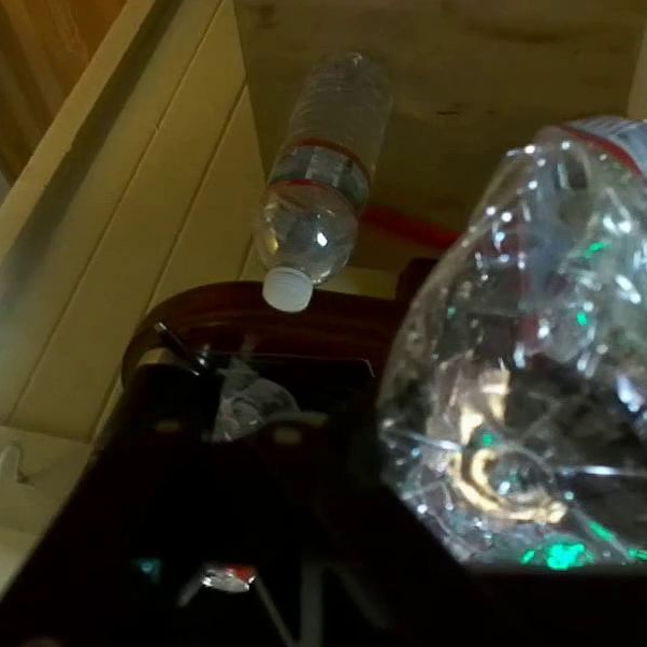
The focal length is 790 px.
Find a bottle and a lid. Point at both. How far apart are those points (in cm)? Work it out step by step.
Bottle: at (327, 158), depth: about 47.8 cm
Lid: at (289, 287), depth: about 45.3 cm
Gap across the image: about 8.2 cm
Depth gap = 47.8 - 45.3 = 2.5 cm
Straight-line distance = sqrt(gap across the image^2 + depth gap^2) = sqrt(8.2^2 + 2.5^2) = 8.6 cm
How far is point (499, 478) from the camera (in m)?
0.14
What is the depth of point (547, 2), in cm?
48.6
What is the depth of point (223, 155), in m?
0.93
